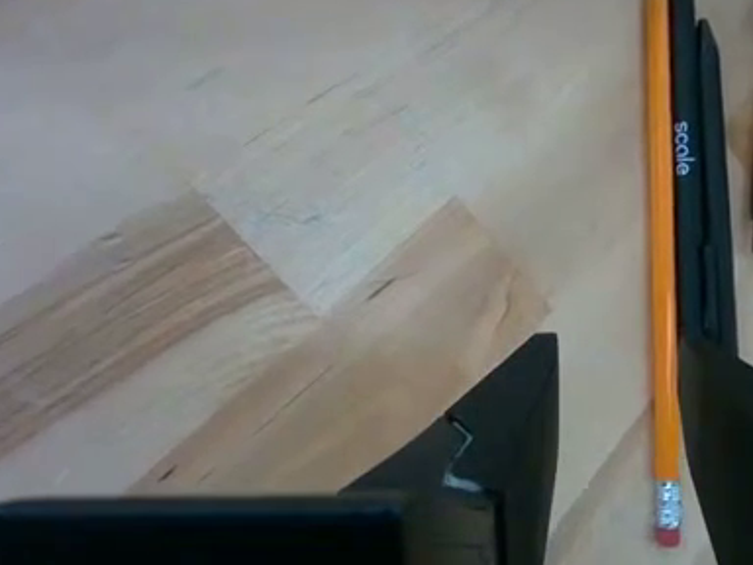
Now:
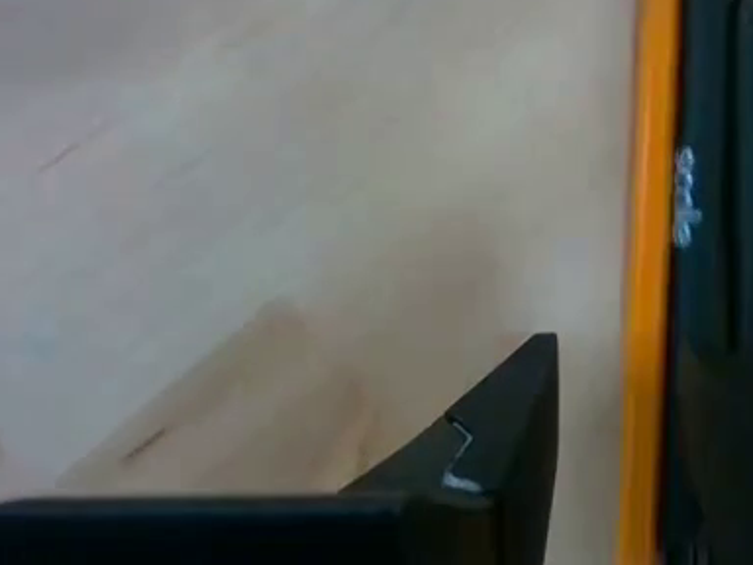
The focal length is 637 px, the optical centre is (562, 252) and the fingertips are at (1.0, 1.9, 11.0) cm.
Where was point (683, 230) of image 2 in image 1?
[682, 166]
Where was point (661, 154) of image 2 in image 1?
[666, 123]
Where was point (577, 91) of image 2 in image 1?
[614, 85]
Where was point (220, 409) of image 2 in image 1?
[423, 269]
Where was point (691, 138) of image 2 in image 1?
[684, 117]
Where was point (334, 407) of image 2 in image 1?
[490, 270]
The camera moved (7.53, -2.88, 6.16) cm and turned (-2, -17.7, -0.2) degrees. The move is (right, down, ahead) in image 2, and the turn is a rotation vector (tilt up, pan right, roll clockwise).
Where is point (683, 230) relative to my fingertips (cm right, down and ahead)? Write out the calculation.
In image 1: (682, 166)
Lens distortion: small
With the camera's turn undone = (682, 166) rotated by (2, 17.7, 0.2) degrees = (908, 132)
Parallax in x = 908 − 683 = 225 px
Pixels from centre = 908 − 562 = 346 px
Depth = (focal length × move right − pixels from centre × move ahead) / parallax = (637 × 7.53 − 346 × 6.16) / 225 = (4796.61 − 2131.36) / 225 = 2665.25 / 225 = 11.8 cm
Right of the camera = (x − centre x) × depth / focal length = (683 − 562) × 11.8 / 637 = 2.2 cm
Down from the camera = (y − centre y) × depth / focal length = (230 − 252) × 11.8 / 637 = -0.4 cm
From the fingertips = (right, down, depth) − fingertips = (2.2, -0.4, 11.8) − (1.0, 1.9, 11.0) = (1.2, -2.3, 0.8) cm
Would closing now pinch that exact spot? no
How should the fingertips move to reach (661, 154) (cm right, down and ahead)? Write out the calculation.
In image 1: (666, 123)
Lens distortion: small
With the camera's turn undone = (666, 123) rotated by (2, 17.7, 0.2) degrees = (889, 85)
Parallax in x = 889 − 661 = 228 px
Pixels from centre = 889 − 562 = 327 px
Depth = (focal length × move right − pixels from centre × move ahead) / parallax = (637 × 7.53 − 327 × 6.16) / 228 = (4796.61 − 2014.32) / 228 = 2782.29 / 228 = 12.2 cm
Right of the camera = (x − centre x) × depth / focal length = (661 − 562) × 12.2 / 637 = 1.9 cm
Down from the camera = (y − centre y) × depth / focal length = (154 − 252) × 12.2 / 637 = -1.9 cm
From the fingertips = (right, down, depth) − fingertips = (1.9, -1.9, 12.2) − (1.0, 1.9, 11.0) = (0.9, -3.8, 1.2) cm
Would closing now pinch that exact spot? no
